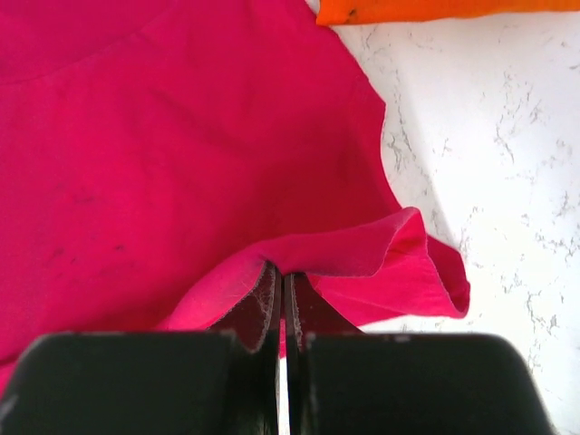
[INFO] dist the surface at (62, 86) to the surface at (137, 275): 15.6 centimetres
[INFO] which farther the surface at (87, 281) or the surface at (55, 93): the surface at (87, 281)
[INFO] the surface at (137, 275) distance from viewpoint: 30.0 centimetres
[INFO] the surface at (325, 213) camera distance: 27.8 centimetres
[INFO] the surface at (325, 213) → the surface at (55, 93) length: 22.0 centimetres
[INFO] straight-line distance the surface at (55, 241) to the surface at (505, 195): 36.4 centimetres
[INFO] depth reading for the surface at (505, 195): 26.9 centimetres
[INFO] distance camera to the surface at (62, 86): 25.7 centimetres
